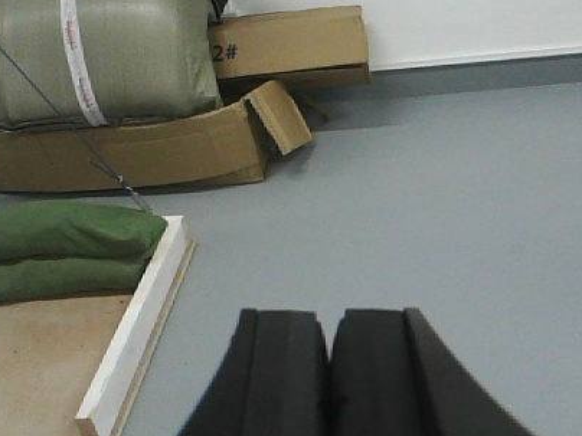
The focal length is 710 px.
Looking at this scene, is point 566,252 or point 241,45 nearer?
point 566,252

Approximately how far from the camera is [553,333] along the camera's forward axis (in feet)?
4.555

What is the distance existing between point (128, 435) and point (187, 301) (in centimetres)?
37.8

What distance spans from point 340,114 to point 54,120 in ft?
3.054

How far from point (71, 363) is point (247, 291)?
394 millimetres

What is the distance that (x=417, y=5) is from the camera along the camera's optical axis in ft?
7.527

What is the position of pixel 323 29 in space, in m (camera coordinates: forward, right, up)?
(2.124, 0.098, 0.570)

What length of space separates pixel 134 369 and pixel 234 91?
102.0cm

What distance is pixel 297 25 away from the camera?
2.140 m

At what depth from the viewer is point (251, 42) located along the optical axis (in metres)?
2.156

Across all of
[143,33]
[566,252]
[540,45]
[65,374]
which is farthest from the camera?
[540,45]

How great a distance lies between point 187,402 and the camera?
4.545 feet

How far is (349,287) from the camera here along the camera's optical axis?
5.280ft

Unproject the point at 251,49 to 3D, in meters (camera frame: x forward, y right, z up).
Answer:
(2.154, -0.120, 0.513)

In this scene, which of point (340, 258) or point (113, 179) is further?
point (113, 179)

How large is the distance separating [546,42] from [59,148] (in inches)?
61.71

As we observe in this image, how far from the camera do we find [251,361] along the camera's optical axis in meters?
0.120

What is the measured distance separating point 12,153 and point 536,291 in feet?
4.835

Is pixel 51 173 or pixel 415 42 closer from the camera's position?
pixel 51 173

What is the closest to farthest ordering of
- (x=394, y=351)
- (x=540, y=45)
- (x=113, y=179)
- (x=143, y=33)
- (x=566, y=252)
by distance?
(x=394, y=351)
(x=566, y=252)
(x=143, y=33)
(x=113, y=179)
(x=540, y=45)

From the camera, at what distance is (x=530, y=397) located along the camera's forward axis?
1.265 m

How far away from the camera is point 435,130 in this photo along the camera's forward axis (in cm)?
221.8

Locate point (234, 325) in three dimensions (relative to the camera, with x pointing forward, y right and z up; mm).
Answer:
(1555, -120, -230)
